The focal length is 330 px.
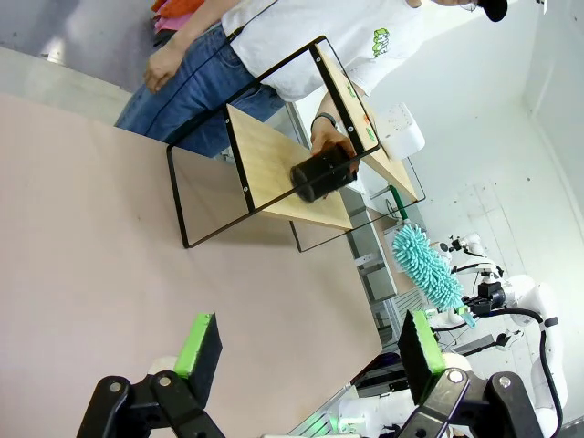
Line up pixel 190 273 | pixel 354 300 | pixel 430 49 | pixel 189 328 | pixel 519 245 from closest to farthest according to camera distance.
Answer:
1. pixel 189 328
2. pixel 190 273
3. pixel 354 300
4. pixel 430 49
5. pixel 519 245

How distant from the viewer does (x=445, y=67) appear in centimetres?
240.7

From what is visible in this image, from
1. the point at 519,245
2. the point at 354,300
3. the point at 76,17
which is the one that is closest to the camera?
the point at 354,300

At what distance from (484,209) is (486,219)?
11.8 centimetres

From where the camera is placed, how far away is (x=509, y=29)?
193.2 centimetres

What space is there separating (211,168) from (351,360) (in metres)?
0.652

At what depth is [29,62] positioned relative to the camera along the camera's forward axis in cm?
93.4

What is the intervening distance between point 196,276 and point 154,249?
90mm

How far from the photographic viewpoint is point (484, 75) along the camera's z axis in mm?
2564

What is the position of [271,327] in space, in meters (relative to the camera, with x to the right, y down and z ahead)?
(-0.042, 0.212, 0.656)

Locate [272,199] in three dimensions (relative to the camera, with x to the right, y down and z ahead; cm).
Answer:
(-3.1, -3.9, 52.3)

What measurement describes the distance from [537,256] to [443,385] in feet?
12.936

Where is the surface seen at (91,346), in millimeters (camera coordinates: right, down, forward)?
(-249, 152, 338)

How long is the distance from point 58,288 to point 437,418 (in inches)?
16.41

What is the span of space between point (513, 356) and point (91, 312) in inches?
154.93

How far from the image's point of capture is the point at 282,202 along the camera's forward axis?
55.4cm

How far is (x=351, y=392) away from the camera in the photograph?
41.78 inches

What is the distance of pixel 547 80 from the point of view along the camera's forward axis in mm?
2272

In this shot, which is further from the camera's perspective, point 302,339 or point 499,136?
point 499,136

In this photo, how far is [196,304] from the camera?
20.41 inches

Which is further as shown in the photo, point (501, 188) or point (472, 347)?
point (501, 188)

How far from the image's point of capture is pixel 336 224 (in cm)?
71.8

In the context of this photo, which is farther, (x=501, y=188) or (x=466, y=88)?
(x=501, y=188)
